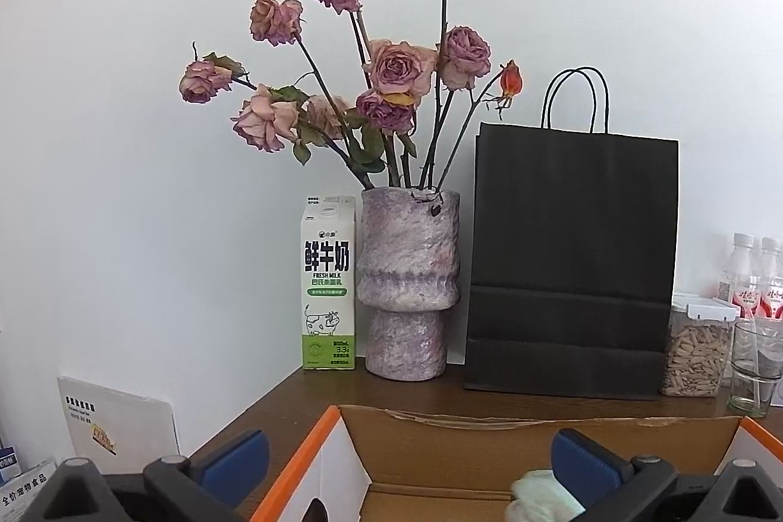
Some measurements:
Tell me how wide the milk carton @ (326, 313) is. Reply in plain English.
The milk carton @ (326, 313) has a width of 71 mm.

Measure the milk carton @ (326, 313) for me, longest side. Reply in plain English.
The real-world length of the milk carton @ (326, 313) comes to approximately 239 mm.

Quick one: depth of the milk carton @ (326, 313)? Reply in plain English.
The camera sees the milk carton @ (326, 313) at a depth of 598 mm.

which one closer to camera, the box @ (373, 479) or the black bag @ (574, 213)? Reply in plain English.
Of the box @ (373, 479) and the black bag @ (574, 213), the camera is closer to the box.

